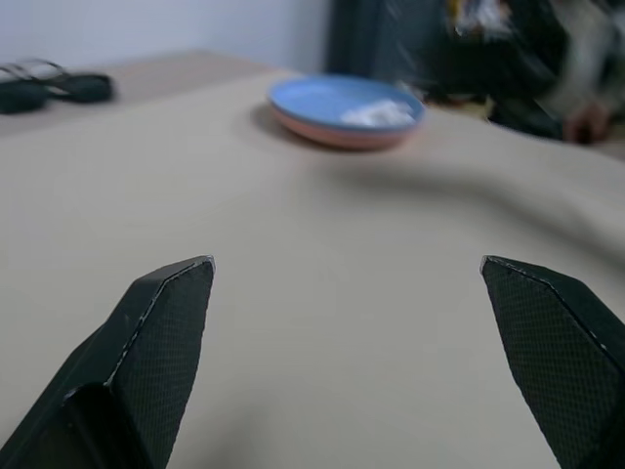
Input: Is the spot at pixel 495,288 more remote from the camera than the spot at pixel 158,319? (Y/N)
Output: Y
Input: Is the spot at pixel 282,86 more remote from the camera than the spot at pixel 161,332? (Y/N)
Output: Y
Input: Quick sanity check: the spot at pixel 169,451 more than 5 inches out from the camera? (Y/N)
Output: N
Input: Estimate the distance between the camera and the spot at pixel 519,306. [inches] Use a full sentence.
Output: The depth of the spot at pixel 519,306 is 3 inches.
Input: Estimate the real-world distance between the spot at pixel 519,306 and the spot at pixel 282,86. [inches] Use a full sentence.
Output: From the spot at pixel 519,306 to the spot at pixel 282,86 it is 19 inches.
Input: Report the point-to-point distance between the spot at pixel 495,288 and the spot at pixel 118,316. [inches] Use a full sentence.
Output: The vector from the spot at pixel 495,288 to the spot at pixel 118,316 has a length of 3 inches.
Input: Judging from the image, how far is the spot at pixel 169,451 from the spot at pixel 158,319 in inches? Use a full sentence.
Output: The estimated distance from the spot at pixel 158,319 to the spot at pixel 169,451 is 1 inch.
